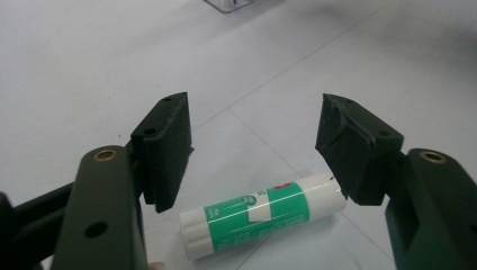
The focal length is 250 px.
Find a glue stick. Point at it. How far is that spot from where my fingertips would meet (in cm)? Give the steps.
Where the fingertips would meet: pixel (249, 124), depth: about 10.8 cm
Glue stick: pixel (239, 221), depth: about 13.1 cm
Ahead = object depth - fingertip depth = 13.1 - 10.8 = 2.3 cm
Right of the fingertips: about -0.4 cm
Down from the fingertips: about 5.1 cm
Straight-line distance = sqrt(ahead^2 + right^2 + down^2) = sqrt(2.3^2 + (-0.4)^2 + 5.1^2) = 5.6 cm
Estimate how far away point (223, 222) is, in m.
0.13
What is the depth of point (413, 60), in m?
0.26
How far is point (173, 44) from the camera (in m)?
0.24
